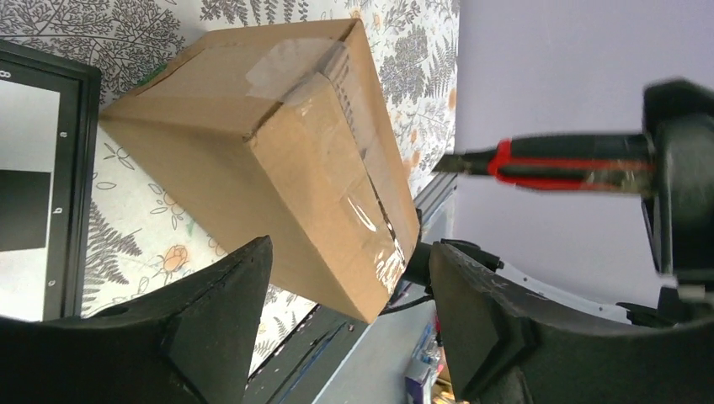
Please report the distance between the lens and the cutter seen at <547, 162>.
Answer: Roughly 17 centimeters from the viewpoint.
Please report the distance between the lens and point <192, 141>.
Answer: Roughly 16 centimeters from the viewpoint.
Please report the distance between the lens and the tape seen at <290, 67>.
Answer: Roughly 16 centimeters from the viewpoint.
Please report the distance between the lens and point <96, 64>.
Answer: Roughly 19 centimeters from the viewpoint.
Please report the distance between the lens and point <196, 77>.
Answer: Roughly 18 centimeters from the viewpoint.
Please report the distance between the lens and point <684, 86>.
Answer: Roughly 15 centimeters from the viewpoint.
